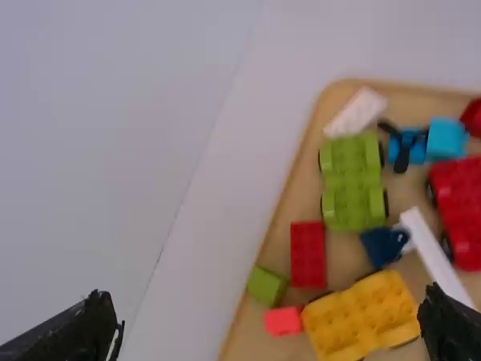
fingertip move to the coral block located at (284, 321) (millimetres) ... 15 right / 118 down / 102 forward
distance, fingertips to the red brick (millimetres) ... 168
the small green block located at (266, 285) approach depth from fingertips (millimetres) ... 132
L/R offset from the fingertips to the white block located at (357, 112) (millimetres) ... 78 right
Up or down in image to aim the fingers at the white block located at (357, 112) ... up
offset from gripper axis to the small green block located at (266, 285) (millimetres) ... 2 right / 111 down
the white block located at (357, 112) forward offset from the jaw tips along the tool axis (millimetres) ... 196
